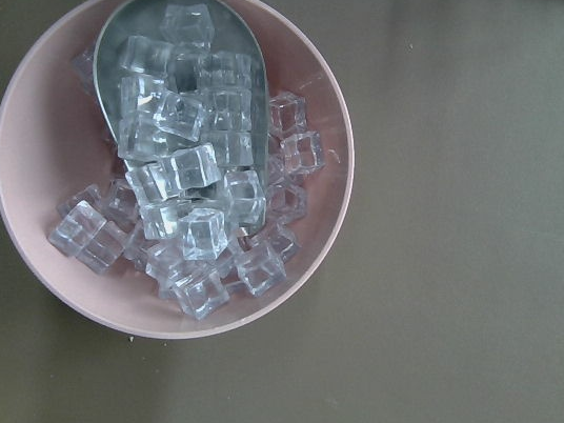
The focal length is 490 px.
Estimate the distance between the camera and the metal scoop at <122, 23>. [cm] Roughly is fine. Return JSON.
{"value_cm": 26}
Distance of the surface at <435, 169> from the lens? [cm] Roughly is fine. Return JSON.
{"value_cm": 37}
For this image, determine the depth of the surface at <127, 167>. [cm] Roughly is fine. Return JSON.
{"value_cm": 28}
What depth does the camera see the surface at <12, 264> at? [cm] Roughly is fine. Return JSON.
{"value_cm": 36}
